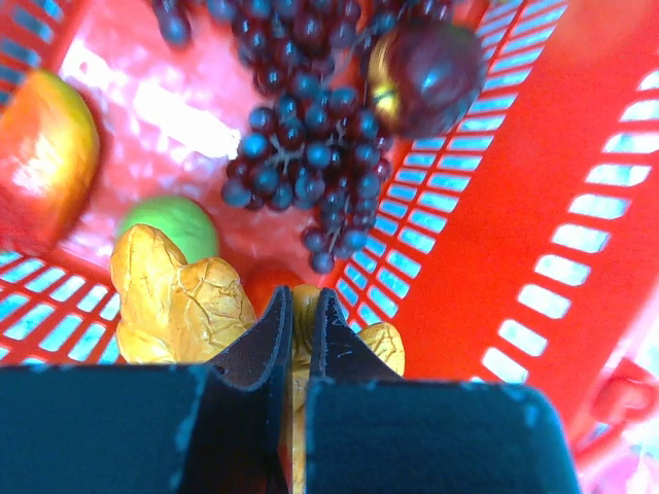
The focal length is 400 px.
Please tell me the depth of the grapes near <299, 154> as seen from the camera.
28.9 centimetres.
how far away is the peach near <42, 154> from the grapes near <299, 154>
15.9 centimetres.
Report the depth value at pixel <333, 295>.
13.4 centimetres.
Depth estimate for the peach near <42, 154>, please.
23.8 centimetres.
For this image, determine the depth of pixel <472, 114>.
28.0 centimetres.
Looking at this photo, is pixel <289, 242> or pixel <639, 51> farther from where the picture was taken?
Pixel <289, 242>.
